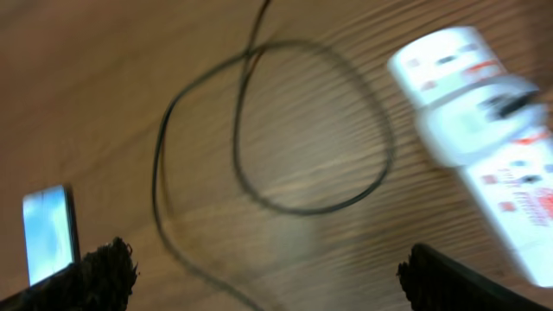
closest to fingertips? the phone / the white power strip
white power strip
